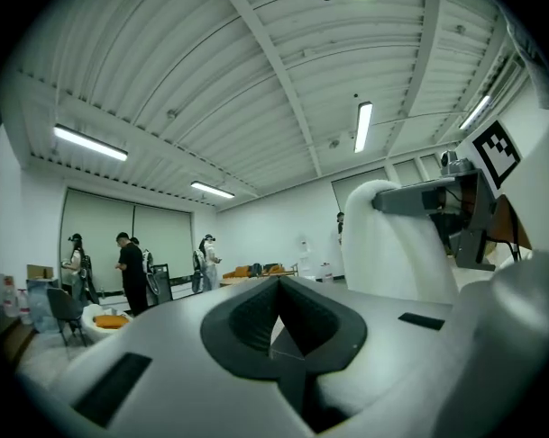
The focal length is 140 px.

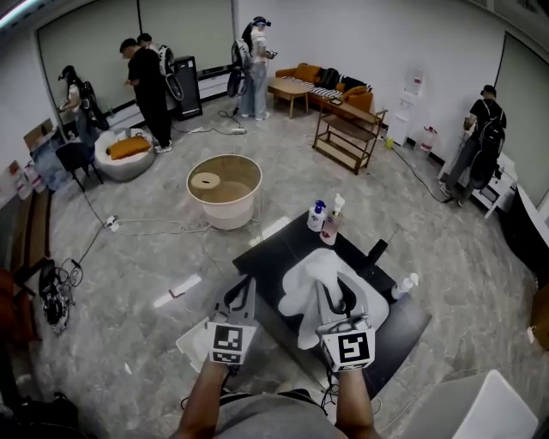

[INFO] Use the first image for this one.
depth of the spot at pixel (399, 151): 8.2 ft
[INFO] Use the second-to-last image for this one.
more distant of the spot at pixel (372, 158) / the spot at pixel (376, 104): the spot at pixel (372, 158)
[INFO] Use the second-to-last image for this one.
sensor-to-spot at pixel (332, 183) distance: 11.3 ft
